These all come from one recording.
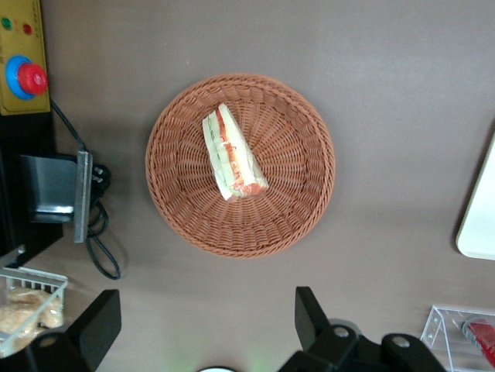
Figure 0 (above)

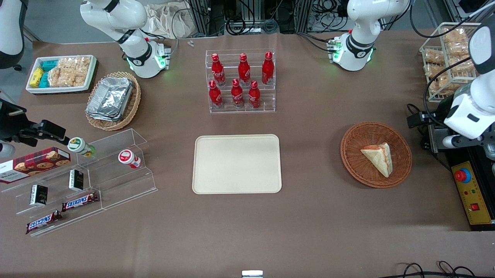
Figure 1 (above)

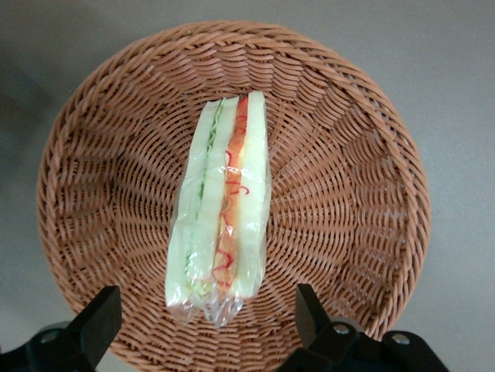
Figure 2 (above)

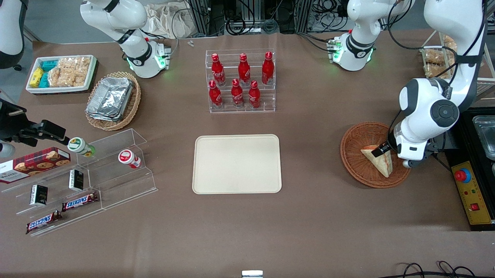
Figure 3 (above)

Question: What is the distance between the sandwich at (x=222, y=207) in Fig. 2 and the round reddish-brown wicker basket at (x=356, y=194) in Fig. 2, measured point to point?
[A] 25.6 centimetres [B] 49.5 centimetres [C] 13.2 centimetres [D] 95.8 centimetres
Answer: [C]

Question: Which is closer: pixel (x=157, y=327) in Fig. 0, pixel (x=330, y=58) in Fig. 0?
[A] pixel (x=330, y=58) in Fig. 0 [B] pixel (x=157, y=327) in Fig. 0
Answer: [A]

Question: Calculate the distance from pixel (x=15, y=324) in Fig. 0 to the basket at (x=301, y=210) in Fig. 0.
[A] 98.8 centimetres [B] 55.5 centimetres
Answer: [B]

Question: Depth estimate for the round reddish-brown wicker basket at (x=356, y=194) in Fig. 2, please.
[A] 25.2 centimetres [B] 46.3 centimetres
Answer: [A]

